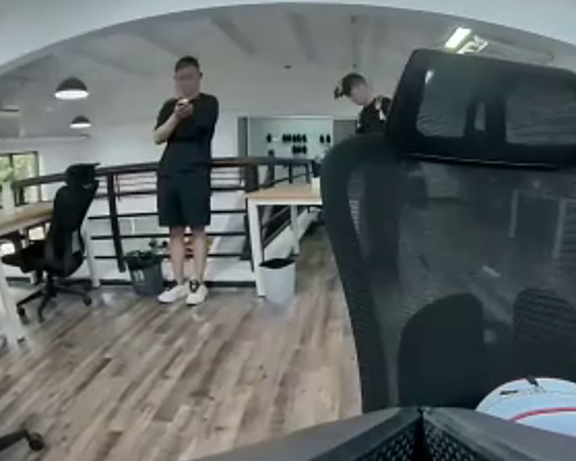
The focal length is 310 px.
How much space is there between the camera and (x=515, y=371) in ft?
1.141

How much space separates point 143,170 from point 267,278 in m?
1.423

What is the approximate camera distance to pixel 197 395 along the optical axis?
142.2 cm

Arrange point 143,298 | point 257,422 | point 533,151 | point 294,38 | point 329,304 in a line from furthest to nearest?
point 294,38 → point 143,298 → point 329,304 → point 257,422 → point 533,151

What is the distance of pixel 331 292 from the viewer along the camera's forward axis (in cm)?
241.7

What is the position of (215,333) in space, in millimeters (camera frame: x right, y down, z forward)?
(-466, 617, 1985)

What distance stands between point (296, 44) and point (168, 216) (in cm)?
405.6

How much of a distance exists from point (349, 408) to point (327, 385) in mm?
188

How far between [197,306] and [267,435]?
1379 mm

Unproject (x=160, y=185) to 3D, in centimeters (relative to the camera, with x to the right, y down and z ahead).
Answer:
(-96.3, -33.5, 248.4)

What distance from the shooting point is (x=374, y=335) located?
409mm

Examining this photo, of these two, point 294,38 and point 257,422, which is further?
point 294,38

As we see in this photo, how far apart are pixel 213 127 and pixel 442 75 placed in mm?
2318

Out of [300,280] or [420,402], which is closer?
[420,402]

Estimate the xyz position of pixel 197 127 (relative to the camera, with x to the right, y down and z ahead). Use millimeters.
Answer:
(-679, -732, 2376)

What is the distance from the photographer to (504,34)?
6.363ft

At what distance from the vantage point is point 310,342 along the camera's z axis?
1.758 m

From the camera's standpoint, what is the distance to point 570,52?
5.965ft

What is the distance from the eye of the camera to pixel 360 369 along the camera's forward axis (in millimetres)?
414

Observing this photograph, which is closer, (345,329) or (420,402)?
(420,402)

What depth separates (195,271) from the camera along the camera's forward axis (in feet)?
8.343

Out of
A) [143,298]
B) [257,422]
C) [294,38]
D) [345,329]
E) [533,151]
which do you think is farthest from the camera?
[294,38]

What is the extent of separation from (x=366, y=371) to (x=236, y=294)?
2.223 meters
